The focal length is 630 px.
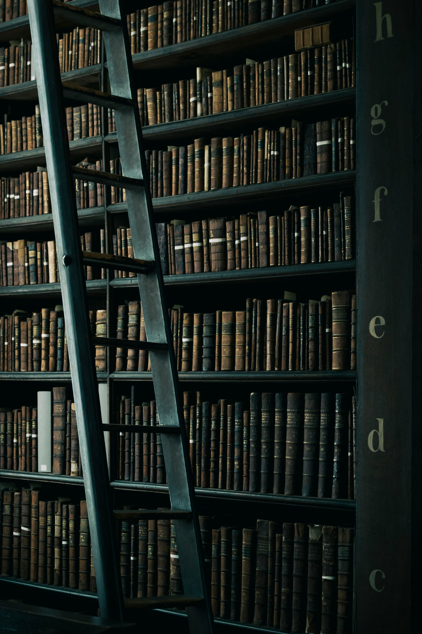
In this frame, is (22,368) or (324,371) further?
(22,368)

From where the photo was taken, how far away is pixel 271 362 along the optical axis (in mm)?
2109

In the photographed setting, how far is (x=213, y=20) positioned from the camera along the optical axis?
226cm

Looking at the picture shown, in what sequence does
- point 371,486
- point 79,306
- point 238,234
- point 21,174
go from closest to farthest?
point 79,306 < point 371,486 < point 238,234 < point 21,174

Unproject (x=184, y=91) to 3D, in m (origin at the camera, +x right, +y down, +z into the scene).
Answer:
(-0.10, -0.83, 2.33)

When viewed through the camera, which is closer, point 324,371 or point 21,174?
point 324,371

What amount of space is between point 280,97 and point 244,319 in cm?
76

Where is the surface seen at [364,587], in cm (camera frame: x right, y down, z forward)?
(44, 78, 184)

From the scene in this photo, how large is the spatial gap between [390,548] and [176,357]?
95 centimetres

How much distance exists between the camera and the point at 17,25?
2637 mm

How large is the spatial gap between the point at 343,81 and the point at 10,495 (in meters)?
2.02

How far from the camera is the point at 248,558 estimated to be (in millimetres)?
2078

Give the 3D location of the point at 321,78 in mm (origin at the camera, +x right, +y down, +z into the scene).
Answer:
(363, -783, 2084)

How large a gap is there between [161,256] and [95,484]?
45.3 inches

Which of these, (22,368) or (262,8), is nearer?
(262,8)

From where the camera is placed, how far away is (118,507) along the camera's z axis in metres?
2.45

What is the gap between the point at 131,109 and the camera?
5.42 feet

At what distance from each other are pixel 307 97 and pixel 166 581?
171 centimetres

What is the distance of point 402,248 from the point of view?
184 centimetres

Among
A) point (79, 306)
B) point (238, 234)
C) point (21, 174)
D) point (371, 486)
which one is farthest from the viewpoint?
point (21, 174)

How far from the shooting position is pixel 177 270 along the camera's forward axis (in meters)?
2.30

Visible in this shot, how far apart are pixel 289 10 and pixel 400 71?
0.50 metres

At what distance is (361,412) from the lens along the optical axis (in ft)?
6.17
